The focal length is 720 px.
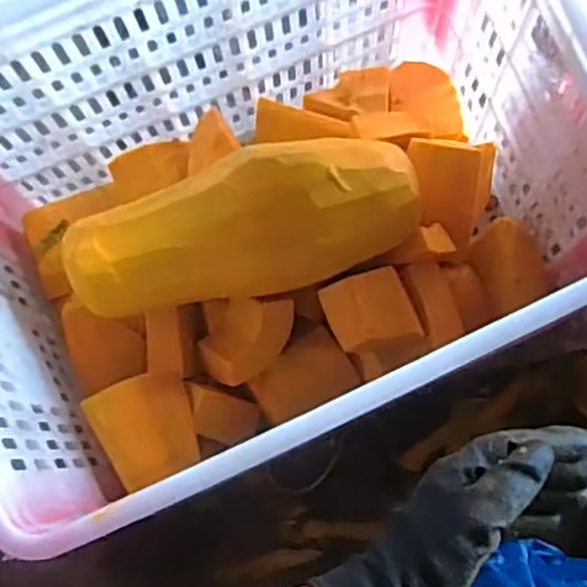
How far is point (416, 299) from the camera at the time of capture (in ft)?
2.225

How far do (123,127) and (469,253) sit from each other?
0.336 metres

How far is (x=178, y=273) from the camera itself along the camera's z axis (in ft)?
2.005

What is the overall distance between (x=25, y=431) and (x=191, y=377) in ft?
0.542

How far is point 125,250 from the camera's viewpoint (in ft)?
1.989

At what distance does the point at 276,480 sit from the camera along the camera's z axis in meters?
0.692

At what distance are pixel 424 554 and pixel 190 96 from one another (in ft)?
1.568

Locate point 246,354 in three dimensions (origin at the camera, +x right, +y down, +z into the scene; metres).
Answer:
(-0.041, 0.056, 0.651)

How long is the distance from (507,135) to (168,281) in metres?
0.336

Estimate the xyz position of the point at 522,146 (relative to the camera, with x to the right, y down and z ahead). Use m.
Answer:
(0.207, -0.130, 0.660)

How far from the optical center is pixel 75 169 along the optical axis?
71.8 centimetres

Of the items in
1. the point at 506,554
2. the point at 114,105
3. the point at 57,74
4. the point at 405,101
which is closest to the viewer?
the point at 506,554

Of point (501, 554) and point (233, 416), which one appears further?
point (233, 416)

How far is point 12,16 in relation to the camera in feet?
1.745

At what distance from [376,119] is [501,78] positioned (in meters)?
0.120

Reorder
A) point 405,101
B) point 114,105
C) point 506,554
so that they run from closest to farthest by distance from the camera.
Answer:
1. point 506,554
2. point 114,105
3. point 405,101

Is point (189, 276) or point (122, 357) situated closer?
point (189, 276)

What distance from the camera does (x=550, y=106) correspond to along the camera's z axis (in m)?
0.581

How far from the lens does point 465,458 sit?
39.0cm

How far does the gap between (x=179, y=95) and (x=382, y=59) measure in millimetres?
227

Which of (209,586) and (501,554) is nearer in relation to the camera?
(501,554)

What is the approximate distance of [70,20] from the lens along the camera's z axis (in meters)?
0.552

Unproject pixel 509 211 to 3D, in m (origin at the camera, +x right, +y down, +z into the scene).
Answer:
(0.221, -0.082, 0.737)
